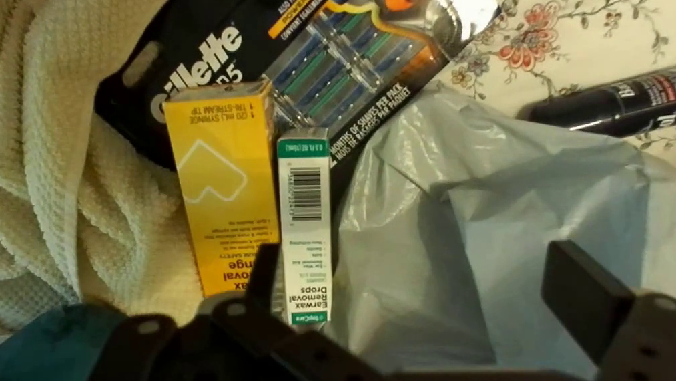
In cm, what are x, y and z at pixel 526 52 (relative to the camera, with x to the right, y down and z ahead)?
(11.5, -8.4, 30.3)

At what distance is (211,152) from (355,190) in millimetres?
87

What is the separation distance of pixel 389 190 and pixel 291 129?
0.219ft

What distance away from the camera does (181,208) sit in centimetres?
26.7

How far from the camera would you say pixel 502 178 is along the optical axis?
26.9 cm

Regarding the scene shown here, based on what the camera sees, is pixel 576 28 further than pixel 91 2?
Yes

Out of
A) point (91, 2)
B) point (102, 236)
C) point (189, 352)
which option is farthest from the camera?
point (102, 236)

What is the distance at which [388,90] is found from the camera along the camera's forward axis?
11.14 inches

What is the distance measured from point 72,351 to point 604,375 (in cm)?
24.3

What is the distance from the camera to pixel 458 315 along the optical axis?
10.60 inches

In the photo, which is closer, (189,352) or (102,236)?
(189,352)

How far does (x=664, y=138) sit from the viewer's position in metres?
0.333

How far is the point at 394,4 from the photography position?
0.872 ft

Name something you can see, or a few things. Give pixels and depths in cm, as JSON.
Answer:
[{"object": "yellow box", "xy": [223, 181], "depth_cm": 24.8}, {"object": "small white box", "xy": [305, 228], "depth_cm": 25.6}, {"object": "Gillette pack", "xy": [200, 55], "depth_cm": 26.9}]

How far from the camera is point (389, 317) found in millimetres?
281

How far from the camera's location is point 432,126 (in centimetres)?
27.5

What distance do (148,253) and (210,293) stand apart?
0.043 m

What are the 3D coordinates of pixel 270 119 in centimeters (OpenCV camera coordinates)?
(-3.5, -3.6, 25.3)
